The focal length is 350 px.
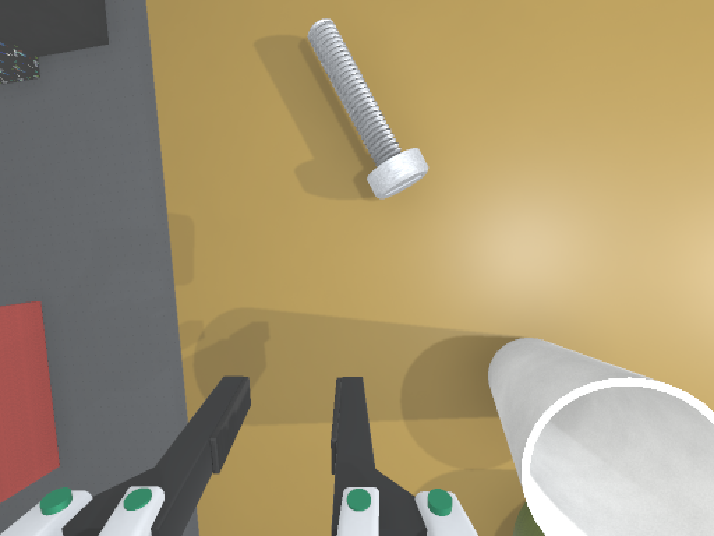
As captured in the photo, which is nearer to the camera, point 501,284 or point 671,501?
point 671,501

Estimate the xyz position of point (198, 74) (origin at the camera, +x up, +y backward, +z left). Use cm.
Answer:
(14.4, -26.5, 11.8)

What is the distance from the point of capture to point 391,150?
22.1 centimetres

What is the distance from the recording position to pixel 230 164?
0.26m

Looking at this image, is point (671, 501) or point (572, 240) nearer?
point (671, 501)

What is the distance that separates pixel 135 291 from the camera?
1256 millimetres

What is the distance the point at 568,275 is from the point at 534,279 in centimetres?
2.1

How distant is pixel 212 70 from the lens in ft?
0.86

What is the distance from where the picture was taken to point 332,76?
0.749 feet

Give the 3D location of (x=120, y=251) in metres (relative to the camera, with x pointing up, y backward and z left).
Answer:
(0.057, -1.257, 0.838)

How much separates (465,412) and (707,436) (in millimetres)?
133

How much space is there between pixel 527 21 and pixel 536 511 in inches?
10.89

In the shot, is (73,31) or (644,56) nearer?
(644,56)

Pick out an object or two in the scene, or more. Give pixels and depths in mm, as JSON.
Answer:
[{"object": "cup", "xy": [603, 444], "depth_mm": 192}, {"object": "bolt", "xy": [366, 115], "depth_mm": 224}]

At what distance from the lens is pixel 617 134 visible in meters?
0.23

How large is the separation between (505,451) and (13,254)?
1.76m

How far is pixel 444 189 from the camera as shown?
0.24m

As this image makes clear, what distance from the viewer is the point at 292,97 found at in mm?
256
